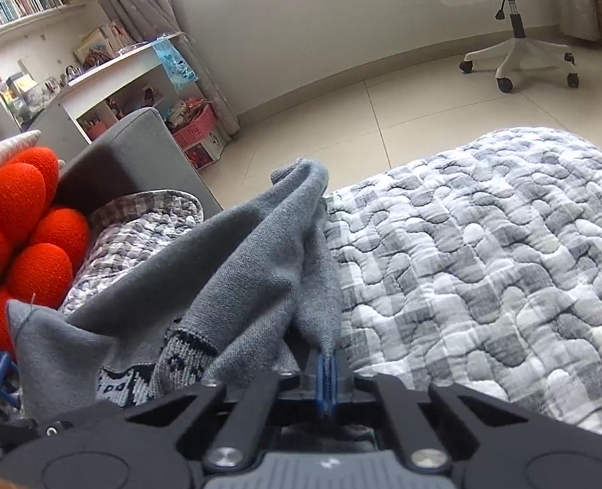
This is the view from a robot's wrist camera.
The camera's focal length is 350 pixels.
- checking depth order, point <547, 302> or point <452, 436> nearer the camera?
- The nearer one is point <452, 436>.
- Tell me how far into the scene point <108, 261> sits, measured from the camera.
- 446 mm.
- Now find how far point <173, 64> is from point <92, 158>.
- 1145 mm
